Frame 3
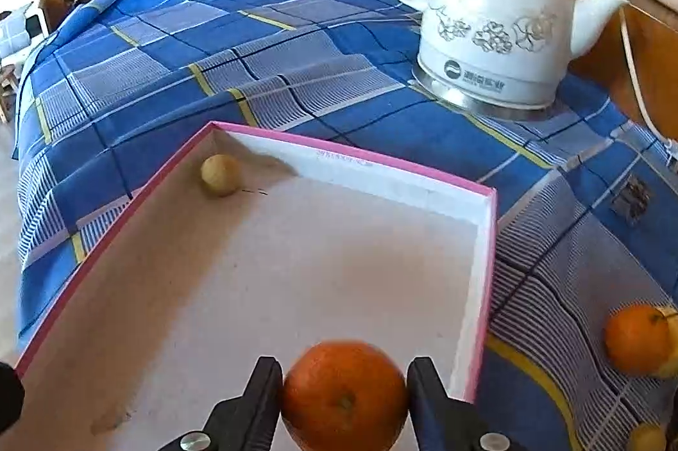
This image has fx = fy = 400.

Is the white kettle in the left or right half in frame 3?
right
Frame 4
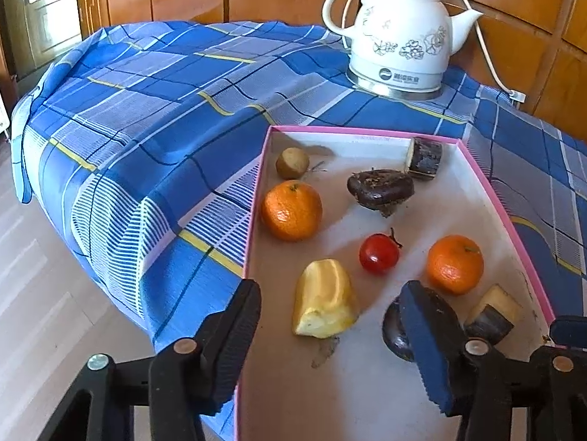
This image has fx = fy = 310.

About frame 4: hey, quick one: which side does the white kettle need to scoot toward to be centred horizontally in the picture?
left
